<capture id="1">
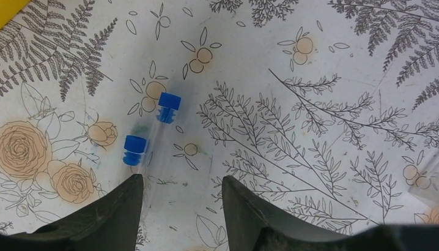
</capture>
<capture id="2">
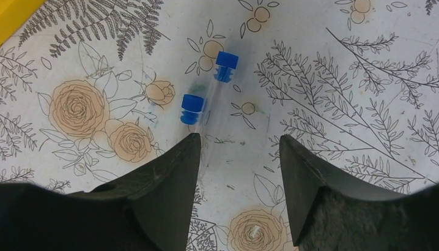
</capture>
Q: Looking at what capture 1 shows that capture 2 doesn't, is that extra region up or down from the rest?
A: up
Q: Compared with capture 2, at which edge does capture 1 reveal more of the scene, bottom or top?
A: top
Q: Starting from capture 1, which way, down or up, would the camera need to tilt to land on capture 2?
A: down
